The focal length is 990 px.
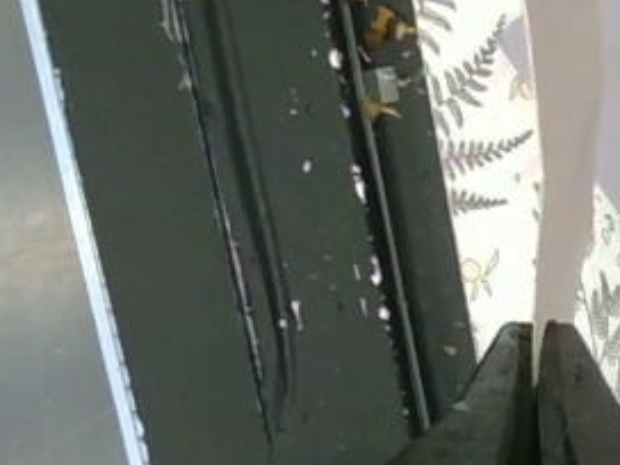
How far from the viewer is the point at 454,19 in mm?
362

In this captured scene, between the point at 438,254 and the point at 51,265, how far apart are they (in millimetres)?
167

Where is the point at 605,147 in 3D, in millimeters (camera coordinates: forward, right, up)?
(345, 106, 31)

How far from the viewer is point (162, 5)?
404 millimetres

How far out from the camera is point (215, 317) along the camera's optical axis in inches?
16.56

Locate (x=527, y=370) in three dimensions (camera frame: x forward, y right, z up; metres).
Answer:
(0.117, 0.026, -0.017)

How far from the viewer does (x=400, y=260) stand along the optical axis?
1.286 ft

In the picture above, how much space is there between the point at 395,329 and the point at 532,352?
27.2 centimetres

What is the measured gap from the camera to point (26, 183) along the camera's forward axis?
0.445 meters

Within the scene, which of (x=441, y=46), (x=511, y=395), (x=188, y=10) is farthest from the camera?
(x=188, y=10)

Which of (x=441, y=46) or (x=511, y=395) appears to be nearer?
(x=511, y=395)

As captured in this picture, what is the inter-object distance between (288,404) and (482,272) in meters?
0.100

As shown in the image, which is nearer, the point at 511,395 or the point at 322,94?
the point at 511,395

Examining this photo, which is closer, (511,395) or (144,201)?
(511,395)

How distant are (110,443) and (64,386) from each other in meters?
0.031

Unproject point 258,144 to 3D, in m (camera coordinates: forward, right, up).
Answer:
(0.402, -0.018, 0.034)

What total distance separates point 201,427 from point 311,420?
4.9cm

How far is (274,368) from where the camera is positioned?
1.361 ft

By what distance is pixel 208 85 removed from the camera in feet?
1.329

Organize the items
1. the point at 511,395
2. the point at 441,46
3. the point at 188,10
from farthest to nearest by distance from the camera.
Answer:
the point at 188,10 > the point at 441,46 > the point at 511,395

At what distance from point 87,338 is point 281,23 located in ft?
0.522

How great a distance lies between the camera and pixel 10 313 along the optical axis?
460mm

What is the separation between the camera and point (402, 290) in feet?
1.290
